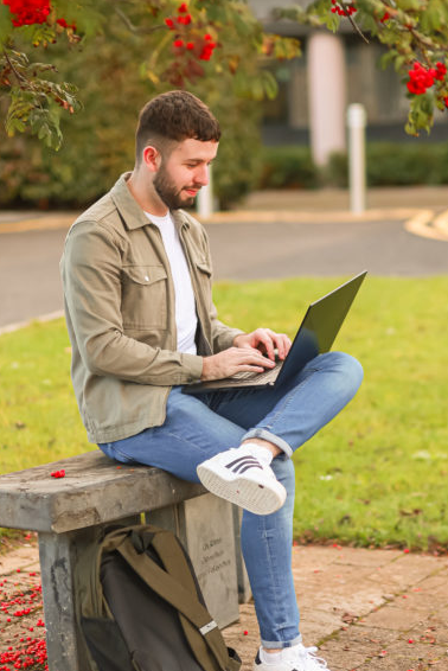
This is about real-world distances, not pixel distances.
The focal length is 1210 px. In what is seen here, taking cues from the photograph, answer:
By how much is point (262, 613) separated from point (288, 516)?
30 centimetres

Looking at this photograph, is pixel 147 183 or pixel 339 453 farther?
pixel 339 453

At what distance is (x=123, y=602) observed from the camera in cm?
338

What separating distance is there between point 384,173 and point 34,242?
12266mm

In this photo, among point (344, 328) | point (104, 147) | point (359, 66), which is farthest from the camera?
point (359, 66)

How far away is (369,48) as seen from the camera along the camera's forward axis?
2882cm

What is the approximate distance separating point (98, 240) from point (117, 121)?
14.6 metres

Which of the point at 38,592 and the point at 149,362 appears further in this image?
the point at 38,592

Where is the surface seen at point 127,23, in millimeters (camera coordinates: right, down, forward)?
(-323, -1042, 4052)

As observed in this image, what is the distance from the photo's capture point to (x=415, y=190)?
24986 millimetres

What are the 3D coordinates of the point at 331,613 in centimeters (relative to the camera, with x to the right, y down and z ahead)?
(38, 100, 432)

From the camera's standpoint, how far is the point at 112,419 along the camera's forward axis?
3813mm

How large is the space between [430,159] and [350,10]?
2283cm

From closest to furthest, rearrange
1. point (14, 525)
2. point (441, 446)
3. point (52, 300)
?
1. point (14, 525)
2. point (441, 446)
3. point (52, 300)

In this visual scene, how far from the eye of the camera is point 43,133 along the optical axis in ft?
11.8

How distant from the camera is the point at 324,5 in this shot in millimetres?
3459

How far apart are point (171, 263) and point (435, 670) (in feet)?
5.09

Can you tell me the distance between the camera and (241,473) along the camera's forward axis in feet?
11.3

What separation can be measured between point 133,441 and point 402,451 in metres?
2.94

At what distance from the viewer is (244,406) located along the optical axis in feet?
13.4

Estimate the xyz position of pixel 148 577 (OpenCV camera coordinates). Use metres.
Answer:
(-0.21, 0.69, 3.41)

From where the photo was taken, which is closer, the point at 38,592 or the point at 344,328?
the point at 38,592

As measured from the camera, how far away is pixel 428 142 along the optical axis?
2795cm
